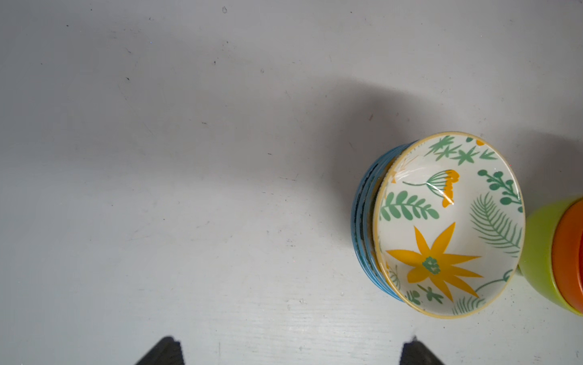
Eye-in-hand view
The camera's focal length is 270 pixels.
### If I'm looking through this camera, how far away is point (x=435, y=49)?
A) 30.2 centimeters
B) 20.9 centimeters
A) 30.2 centimeters

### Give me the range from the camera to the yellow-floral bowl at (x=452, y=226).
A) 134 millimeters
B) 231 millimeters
B) 231 millimeters

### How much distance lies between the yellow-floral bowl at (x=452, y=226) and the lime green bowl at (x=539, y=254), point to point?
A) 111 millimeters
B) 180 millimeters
A) 111 millimeters

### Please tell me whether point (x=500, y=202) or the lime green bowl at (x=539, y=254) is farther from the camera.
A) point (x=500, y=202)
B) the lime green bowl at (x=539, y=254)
B) the lime green bowl at (x=539, y=254)

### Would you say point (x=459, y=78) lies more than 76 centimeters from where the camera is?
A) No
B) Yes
A) No

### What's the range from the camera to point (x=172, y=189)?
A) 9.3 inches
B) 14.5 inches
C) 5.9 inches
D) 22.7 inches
A) 9.3 inches

